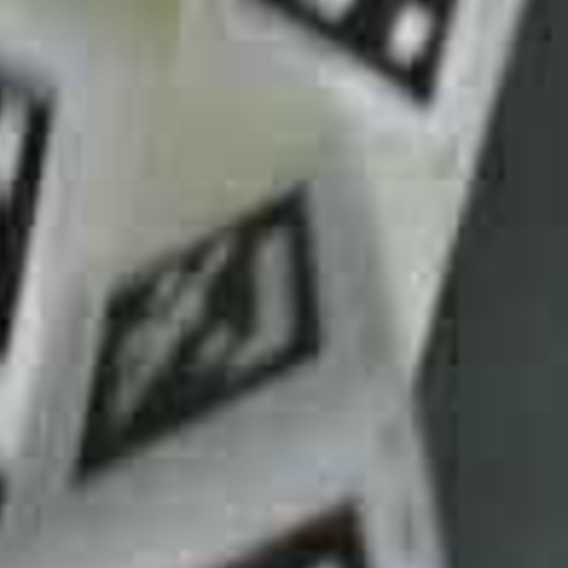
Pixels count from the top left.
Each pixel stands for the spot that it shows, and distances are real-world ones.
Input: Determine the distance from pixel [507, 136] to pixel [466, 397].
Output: 3.7 centimeters
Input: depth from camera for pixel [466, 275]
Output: 20.7 centimeters
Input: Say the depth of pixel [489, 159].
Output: 20.0 centimeters
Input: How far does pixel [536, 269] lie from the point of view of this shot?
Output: 20.8 centimeters
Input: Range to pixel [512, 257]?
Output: 20.7 centimeters
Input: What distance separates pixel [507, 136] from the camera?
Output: 19.9 centimeters
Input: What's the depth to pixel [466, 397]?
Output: 21.6 centimeters
